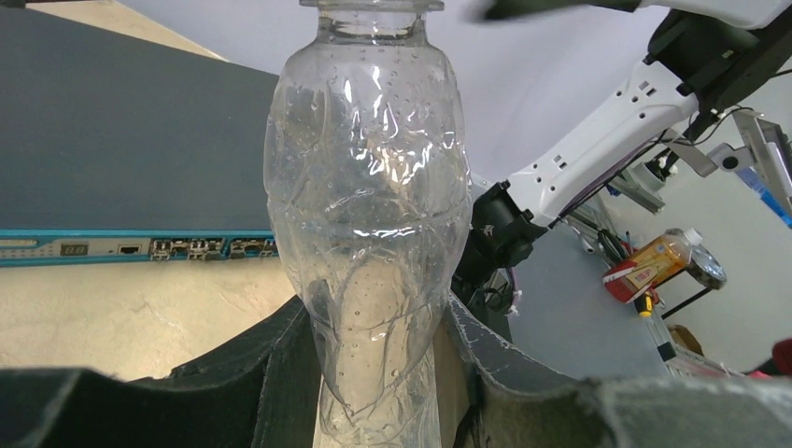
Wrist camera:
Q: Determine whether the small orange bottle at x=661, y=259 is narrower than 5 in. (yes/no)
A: yes
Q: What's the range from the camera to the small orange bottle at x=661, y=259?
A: 729 mm
